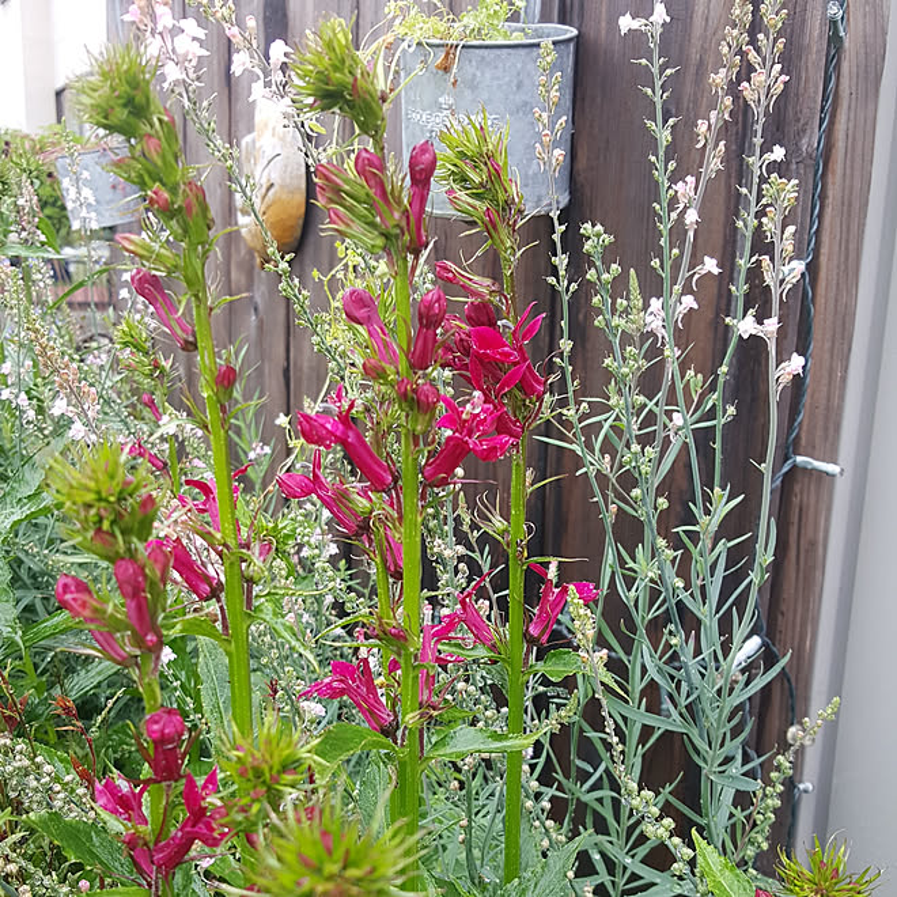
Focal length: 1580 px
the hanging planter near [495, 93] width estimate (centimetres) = 15
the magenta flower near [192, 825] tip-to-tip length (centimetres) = 5
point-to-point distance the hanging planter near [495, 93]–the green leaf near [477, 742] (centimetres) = 67
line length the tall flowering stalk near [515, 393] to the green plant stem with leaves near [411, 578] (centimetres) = 14
